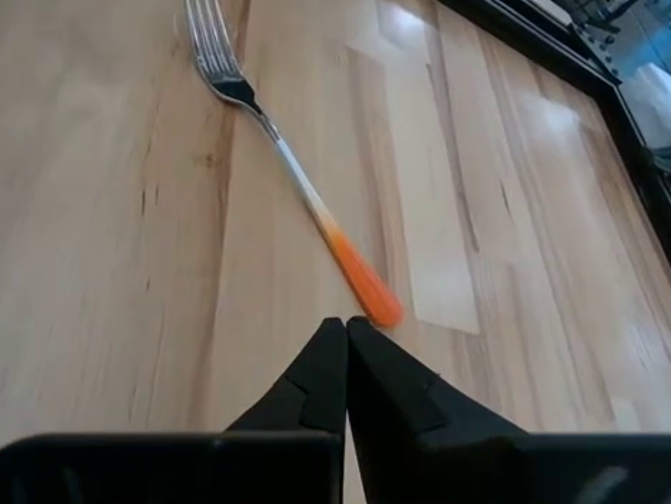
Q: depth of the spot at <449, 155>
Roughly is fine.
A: About 30 centimetres from the camera.
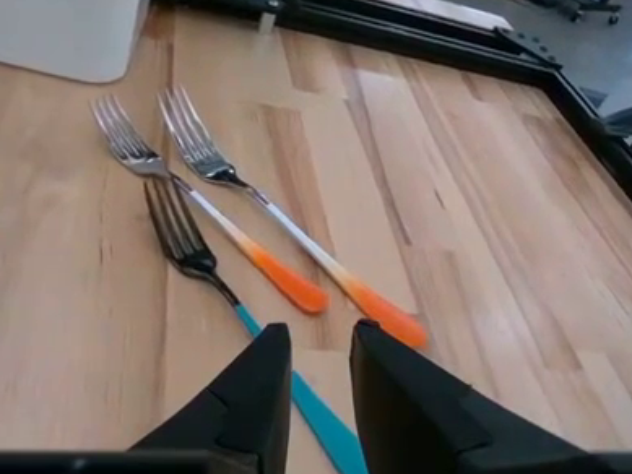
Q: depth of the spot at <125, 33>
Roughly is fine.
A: About 32 centimetres from the camera.
